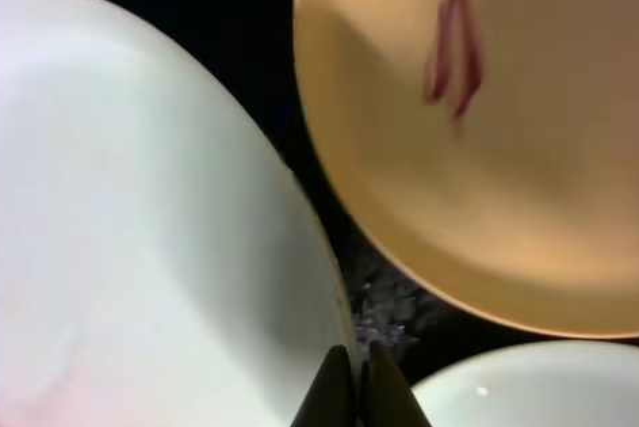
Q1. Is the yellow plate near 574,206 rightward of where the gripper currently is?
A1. yes

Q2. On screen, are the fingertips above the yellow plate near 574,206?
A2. no

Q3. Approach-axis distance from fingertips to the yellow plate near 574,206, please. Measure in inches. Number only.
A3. 3

